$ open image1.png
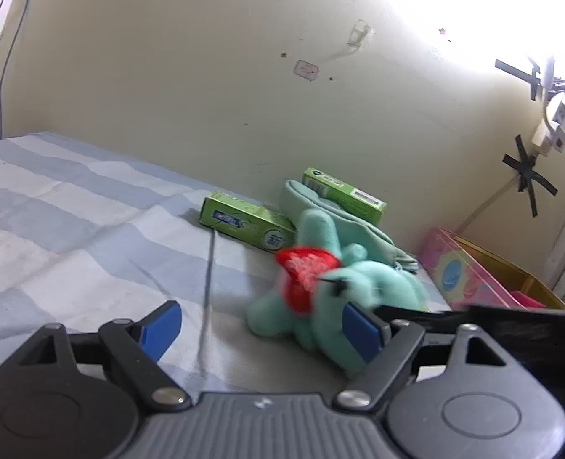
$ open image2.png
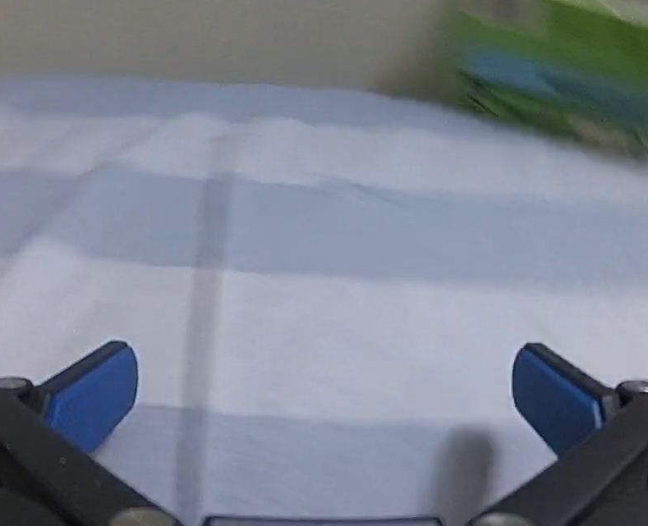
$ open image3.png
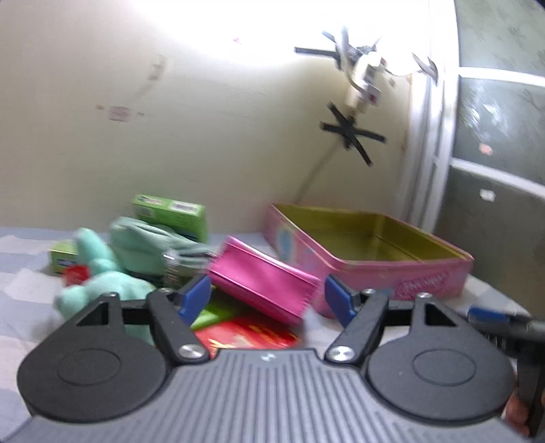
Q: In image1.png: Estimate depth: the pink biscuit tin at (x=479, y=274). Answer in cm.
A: The range from the camera to the pink biscuit tin at (x=479, y=274) is 32.5 centimetres.
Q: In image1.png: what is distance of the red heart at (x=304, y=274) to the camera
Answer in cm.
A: The image puts the red heart at (x=304, y=274) at a depth of 18.3 centimetres.
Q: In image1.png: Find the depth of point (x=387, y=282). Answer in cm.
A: Looking through the camera, point (x=387, y=282) is about 18.1 centimetres away.
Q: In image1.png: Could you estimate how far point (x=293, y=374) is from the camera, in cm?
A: The z-distance from the camera to point (x=293, y=374) is 17.4 centimetres.
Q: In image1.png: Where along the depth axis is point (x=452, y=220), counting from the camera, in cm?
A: The depth of point (x=452, y=220) is 52.1 centimetres.
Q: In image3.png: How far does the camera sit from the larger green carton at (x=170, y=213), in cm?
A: The range from the camera to the larger green carton at (x=170, y=213) is 36.4 centimetres.
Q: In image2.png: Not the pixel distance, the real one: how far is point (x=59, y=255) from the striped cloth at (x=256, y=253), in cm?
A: Going straight from point (x=59, y=255) to the striped cloth at (x=256, y=253) covers 7.2 centimetres.
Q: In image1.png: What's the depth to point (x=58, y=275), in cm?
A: As far as I can tell, point (x=58, y=275) is 15.9 centimetres from the camera.
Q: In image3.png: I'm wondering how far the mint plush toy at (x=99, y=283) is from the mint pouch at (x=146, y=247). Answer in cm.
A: Straight-line distance, the mint pouch at (x=146, y=247) to the mint plush toy at (x=99, y=283): 5.4 centimetres.
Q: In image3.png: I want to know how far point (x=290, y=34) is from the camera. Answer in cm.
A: The camera sees point (x=290, y=34) at a depth of 42.2 centimetres.
